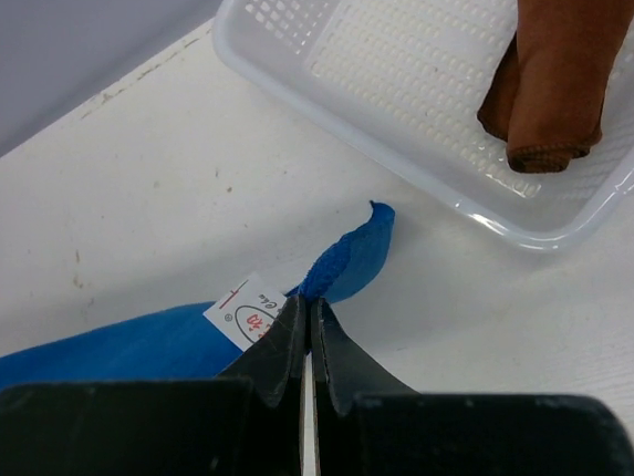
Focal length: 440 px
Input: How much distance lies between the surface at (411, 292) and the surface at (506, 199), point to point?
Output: Roughly 117 mm in a straight line.
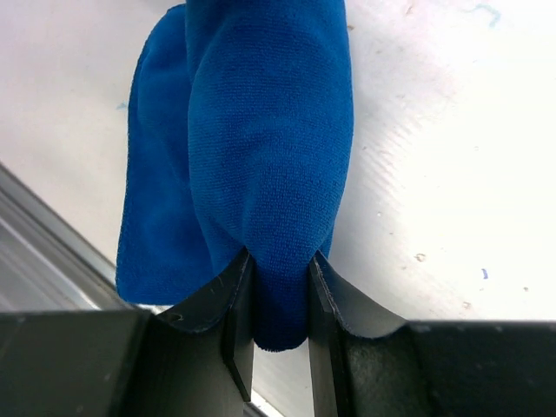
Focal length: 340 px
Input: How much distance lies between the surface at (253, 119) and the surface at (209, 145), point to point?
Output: Roughly 19 mm in a straight line.
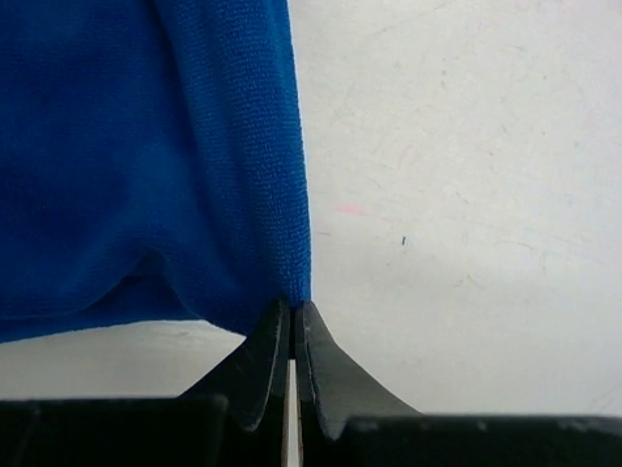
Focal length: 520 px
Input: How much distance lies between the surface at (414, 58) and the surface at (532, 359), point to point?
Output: Roughly 185 mm in a straight line.
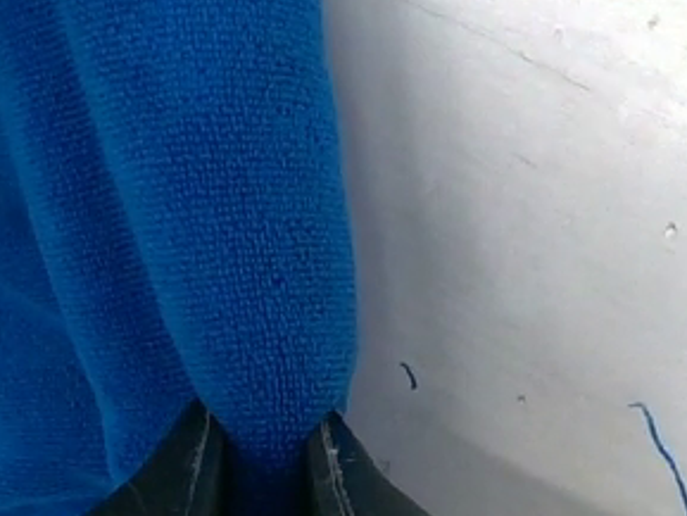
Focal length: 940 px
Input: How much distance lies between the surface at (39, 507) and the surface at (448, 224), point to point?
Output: Roughly 99 mm in a straight line.
